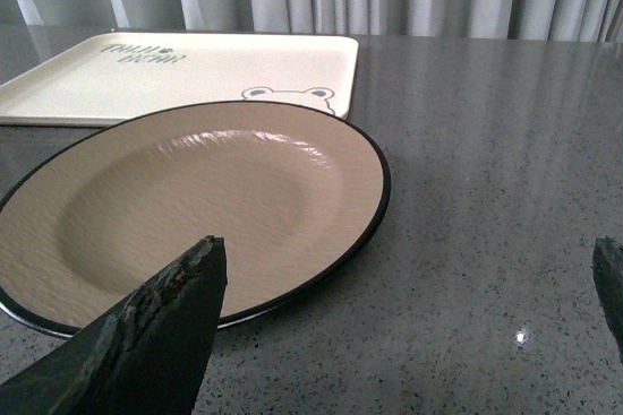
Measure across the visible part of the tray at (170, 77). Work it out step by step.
Physical size ≈ 38.7 cm
Opposite edges: (10, 79), (353, 79)
Size in pixels = 353 - 10 = 343 px
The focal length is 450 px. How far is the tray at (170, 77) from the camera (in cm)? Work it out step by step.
Distance = focal length × physical size / size in pixels = 450 × 38.7 / 343 = 50.8 cm
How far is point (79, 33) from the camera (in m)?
0.695
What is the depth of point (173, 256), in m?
0.265
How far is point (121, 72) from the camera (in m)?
0.553
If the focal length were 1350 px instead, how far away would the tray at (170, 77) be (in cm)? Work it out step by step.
Distance = focal length × physical size / size in pixels = 1350 × 38.7 / 343 = 152.3 cm
